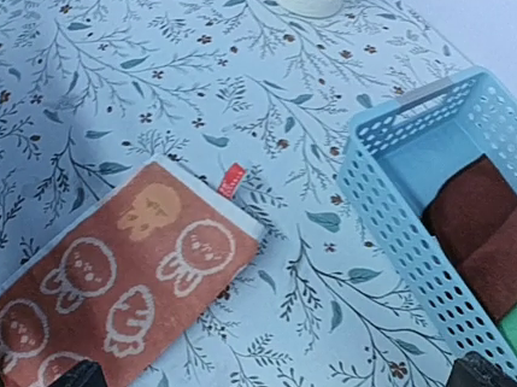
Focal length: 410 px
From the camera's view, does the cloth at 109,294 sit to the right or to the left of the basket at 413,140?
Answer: left
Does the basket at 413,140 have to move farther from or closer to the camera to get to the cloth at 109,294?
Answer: closer
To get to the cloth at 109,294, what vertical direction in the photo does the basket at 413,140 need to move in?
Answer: down
